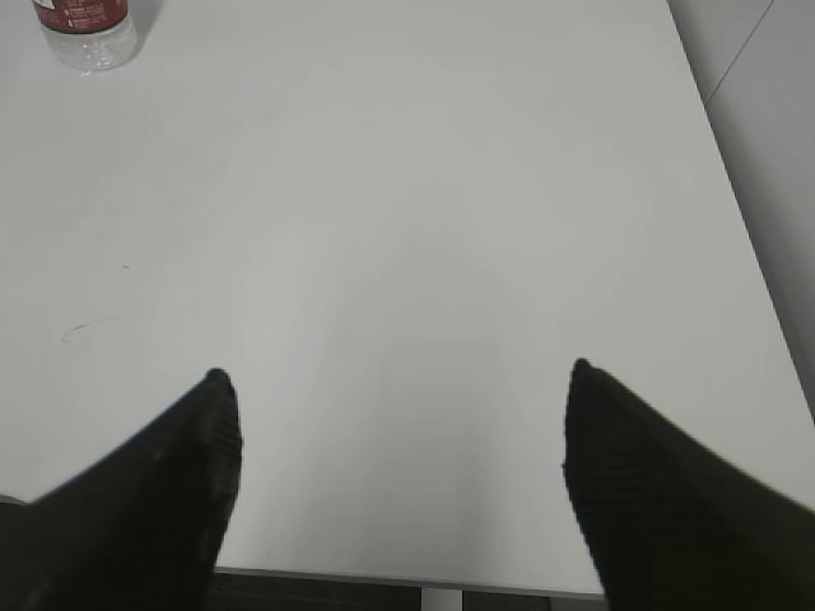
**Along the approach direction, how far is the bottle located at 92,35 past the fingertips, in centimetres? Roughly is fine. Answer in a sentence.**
Along the tool axis, the bottle located at 92,35 sits beyond the tool tip by 39 centimetres.

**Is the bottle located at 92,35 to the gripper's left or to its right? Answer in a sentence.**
To center on the bottle located at 92,35, the arm must translate left.

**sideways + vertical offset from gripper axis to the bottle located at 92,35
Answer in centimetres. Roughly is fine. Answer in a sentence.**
Aligning the claw with the bottle located at 92,35 in gripper coordinates takes 22 centimetres left and 5 centimetres up.

